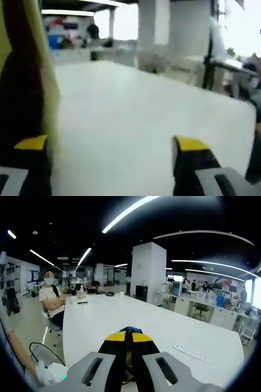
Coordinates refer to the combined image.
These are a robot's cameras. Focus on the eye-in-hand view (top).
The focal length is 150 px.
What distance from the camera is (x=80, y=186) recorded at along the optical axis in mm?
191

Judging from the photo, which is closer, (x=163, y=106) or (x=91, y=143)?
(x=91, y=143)

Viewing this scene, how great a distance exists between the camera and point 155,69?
348.2 cm

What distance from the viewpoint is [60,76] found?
738 mm

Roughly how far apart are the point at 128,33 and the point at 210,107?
18.942 ft

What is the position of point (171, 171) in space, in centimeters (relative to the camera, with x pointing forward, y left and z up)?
(23.6, -7.7, -13.4)

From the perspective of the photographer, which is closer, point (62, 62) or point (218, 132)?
point (218, 132)

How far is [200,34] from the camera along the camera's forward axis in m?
4.116

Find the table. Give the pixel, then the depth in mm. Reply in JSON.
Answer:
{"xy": [146, 122], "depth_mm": 398}

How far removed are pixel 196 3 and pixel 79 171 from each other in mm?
5299

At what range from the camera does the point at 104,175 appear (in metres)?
0.221

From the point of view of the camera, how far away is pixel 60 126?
0.333m

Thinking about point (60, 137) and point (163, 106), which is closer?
point (60, 137)

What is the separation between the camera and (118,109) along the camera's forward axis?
1.489 ft

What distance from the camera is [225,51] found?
850 mm

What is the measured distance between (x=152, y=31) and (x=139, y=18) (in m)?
0.729

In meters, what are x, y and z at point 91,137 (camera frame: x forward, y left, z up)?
(0.314, 0.083, -0.089)

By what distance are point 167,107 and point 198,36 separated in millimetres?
4696
